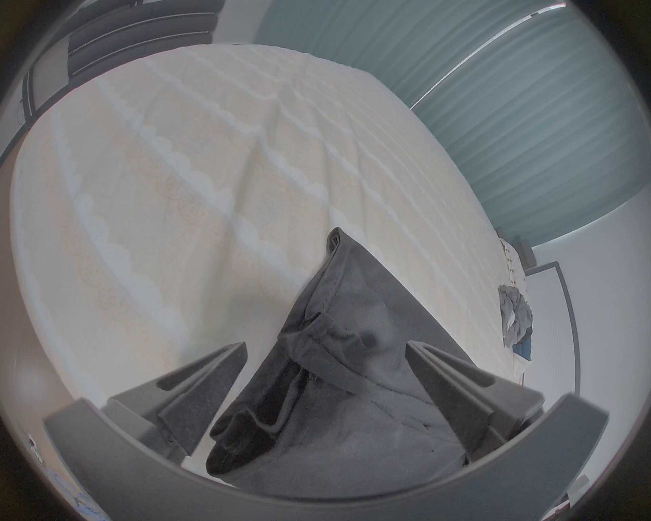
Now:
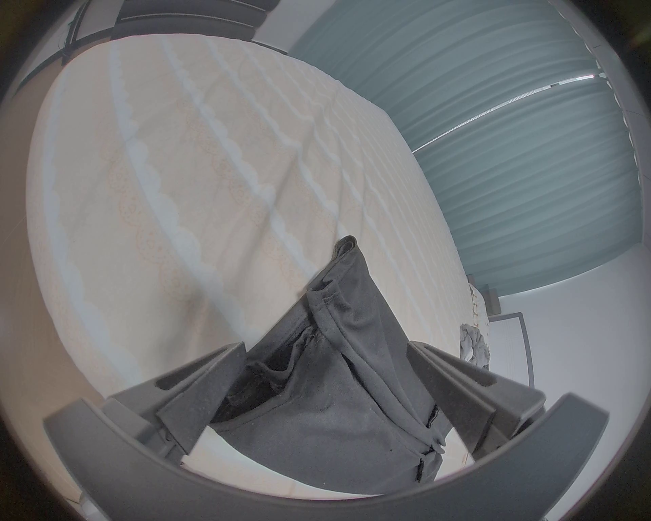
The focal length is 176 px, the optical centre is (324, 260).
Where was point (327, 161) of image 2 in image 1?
[304, 137]
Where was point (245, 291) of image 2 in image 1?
[220, 328]
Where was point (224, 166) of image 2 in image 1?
[170, 186]
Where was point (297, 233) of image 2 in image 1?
[275, 237]
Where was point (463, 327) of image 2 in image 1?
[501, 289]
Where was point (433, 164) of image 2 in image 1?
[436, 116]
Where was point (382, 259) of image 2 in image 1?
[397, 238]
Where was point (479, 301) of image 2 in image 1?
[513, 256]
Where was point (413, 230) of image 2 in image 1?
[429, 193]
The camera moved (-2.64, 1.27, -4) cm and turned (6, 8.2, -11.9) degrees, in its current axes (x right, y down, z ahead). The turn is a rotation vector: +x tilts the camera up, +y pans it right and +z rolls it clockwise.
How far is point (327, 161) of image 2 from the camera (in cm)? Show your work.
Match in image 1: (304, 137)
Lens distortion: too large to triangulate
Depth by eye ≈ 23.1 cm
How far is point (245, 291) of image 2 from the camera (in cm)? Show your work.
Match in image 1: (220, 328)
Lens distortion: too large to triangulate
Depth by eye ≈ 11.8 cm
